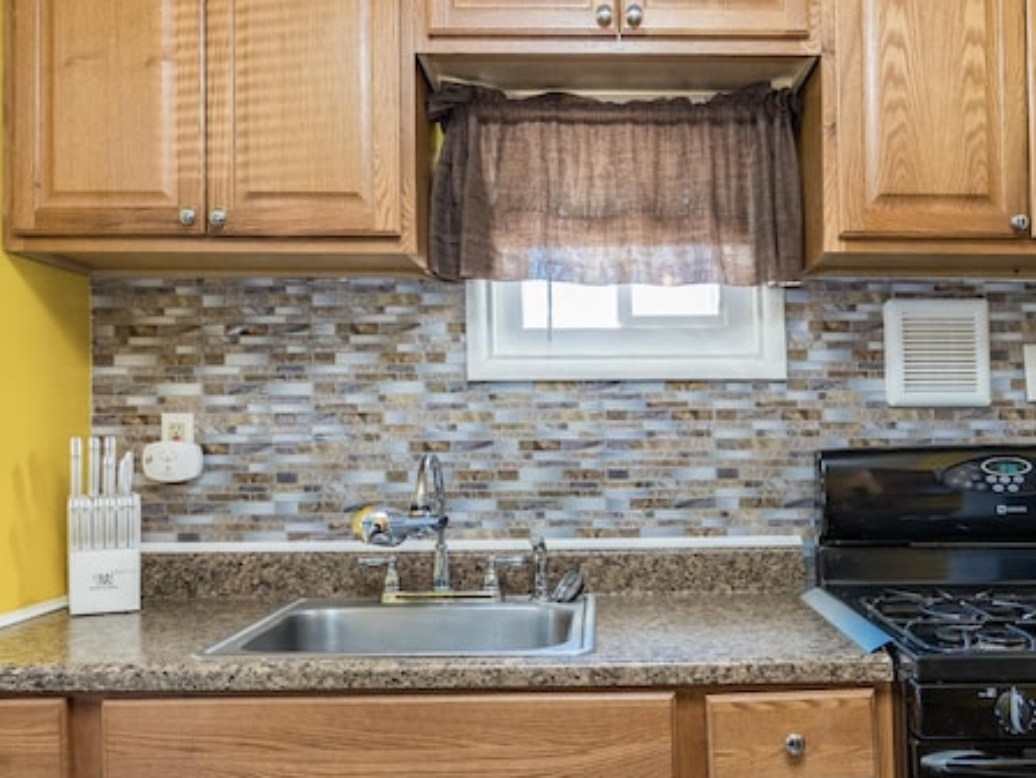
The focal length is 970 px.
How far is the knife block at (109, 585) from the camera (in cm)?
183.5
